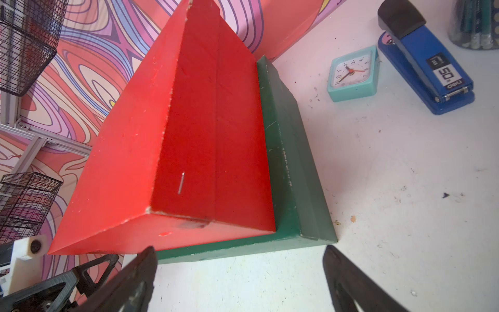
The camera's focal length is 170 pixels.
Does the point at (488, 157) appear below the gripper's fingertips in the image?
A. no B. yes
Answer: A
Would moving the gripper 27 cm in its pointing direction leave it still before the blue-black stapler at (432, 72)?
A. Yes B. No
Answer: B
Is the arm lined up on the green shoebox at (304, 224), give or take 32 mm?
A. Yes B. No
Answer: B
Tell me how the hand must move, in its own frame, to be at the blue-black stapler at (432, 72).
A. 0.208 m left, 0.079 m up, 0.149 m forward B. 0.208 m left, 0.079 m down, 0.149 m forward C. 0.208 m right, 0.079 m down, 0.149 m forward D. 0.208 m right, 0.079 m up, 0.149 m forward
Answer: D
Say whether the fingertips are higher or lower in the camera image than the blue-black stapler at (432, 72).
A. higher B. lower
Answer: B
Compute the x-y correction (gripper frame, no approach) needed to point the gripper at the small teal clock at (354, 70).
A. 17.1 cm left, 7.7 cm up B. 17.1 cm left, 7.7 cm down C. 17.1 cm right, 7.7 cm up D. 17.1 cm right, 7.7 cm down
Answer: C
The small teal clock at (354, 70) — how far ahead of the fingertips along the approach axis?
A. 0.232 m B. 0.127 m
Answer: A
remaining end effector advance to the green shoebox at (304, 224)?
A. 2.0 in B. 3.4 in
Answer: A
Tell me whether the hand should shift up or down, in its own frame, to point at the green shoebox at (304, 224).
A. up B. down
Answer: B
